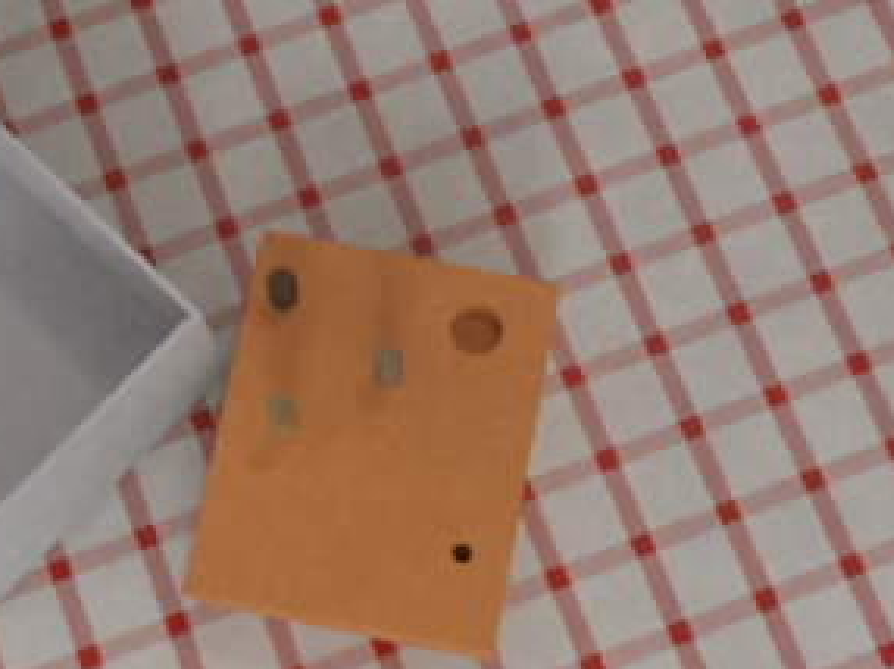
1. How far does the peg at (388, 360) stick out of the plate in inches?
0.8 inches.
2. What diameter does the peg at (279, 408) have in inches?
0.3 inches.
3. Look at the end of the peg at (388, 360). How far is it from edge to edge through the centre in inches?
0.3 inches.
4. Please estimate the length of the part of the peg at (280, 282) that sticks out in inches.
0.7 inches.
